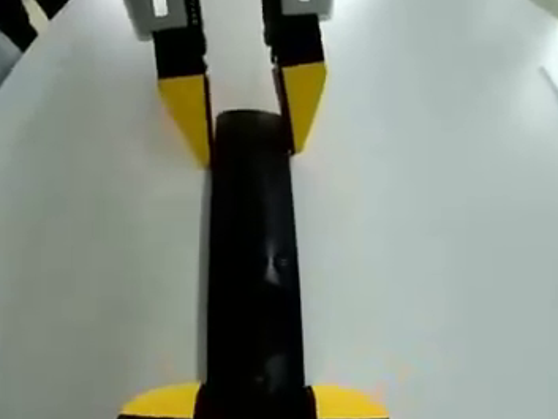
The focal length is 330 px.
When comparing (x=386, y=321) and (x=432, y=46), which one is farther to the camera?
(x=432, y=46)

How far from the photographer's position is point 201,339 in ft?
0.423

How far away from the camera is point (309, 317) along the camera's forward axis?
13.9 centimetres

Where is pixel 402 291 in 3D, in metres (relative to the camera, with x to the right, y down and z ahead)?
(0.060, 0.039, 0.149)

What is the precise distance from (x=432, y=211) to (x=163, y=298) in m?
0.146

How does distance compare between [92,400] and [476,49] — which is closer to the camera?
[92,400]

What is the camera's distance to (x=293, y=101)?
144 millimetres

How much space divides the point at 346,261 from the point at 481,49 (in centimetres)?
30.3

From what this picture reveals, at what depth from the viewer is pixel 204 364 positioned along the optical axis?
12.4cm

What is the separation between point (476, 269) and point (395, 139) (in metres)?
0.090

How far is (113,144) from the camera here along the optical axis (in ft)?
0.556

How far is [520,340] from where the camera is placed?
14.2 cm

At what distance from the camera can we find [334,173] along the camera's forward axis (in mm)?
176

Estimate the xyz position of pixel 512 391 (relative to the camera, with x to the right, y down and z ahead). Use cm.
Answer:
(13.0, 9.6, 12.8)

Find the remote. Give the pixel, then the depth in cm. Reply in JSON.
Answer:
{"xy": [253, 260], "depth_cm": 12.2}

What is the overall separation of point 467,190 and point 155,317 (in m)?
0.187

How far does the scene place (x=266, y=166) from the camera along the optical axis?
0.152 m

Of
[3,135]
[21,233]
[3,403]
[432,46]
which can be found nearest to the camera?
[3,403]
